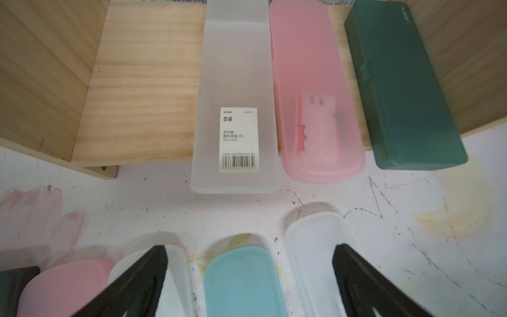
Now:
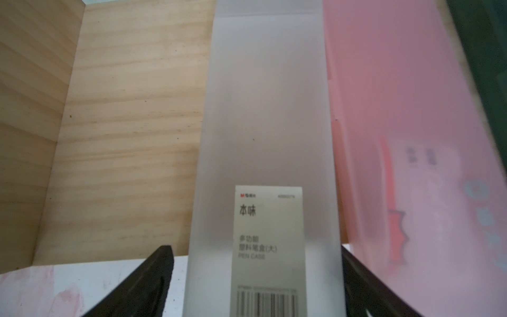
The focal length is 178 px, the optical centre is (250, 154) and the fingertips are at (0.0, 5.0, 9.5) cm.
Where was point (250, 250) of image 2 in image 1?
[229, 137]
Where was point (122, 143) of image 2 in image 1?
[138, 91]
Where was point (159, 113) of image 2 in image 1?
[165, 74]
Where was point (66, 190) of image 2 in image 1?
[96, 117]
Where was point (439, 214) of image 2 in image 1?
[322, 127]
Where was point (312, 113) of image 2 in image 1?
[262, 75]
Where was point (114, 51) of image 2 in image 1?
[133, 33]
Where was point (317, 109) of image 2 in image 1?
[265, 73]
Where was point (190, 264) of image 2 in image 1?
[195, 145]
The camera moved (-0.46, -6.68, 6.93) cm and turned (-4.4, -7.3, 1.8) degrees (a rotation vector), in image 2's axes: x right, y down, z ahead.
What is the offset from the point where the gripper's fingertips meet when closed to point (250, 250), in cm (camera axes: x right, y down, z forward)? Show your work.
In image 1: (229, 137)
Lens distortion: small
Corrected for the turn = (229, 137) rotated by (4.4, 7.3, -1.8) degrees = (251, 124)
Shift in y = 124 - 250 = -126 px
Pixels from centre = 124 - 154 = -30 px
Depth = (focal length * move down - pixels from centre * move ahead) / shift = (178 * (-6.68) - (-30) * 6.93) / (-126) = (-1189.04 - (-207.9)) / (-126) = -981.14 / (-126) = 7.8 cm
Right of the camera ~ 0.0 cm
Down from the camera ~ 4.0 cm
Offset = (right, down, depth) - fingertips = (0.0, 4.0, 7.8) - (0.0, 5.0, 9.5) = (0.0, -1.0, -1.7) cm
Is that point where the fingertips would close? maybe
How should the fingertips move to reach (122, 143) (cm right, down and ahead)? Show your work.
In image 1: (138, 91)
Lens distortion: small, but non-square pixels can throw off triangulation
Depth by eye ~ 12.6 cm
Right of the camera = (x - centre x) * depth / focal length = (122 - 250) * 12.6 / 178 = -9.1 cm
Down from the camera = (y - centre y) * depth / focal length = (143 - 154) * 12.6 / 178 = -0.8 cm
Offset = (right, down, depth) - fingertips = (-9.1, -0.8, 12.6) - (0.0, 5.0, 9.5) = (-9.1, -5.8, 3.1) cm
Is that point where the fingertips would close? no
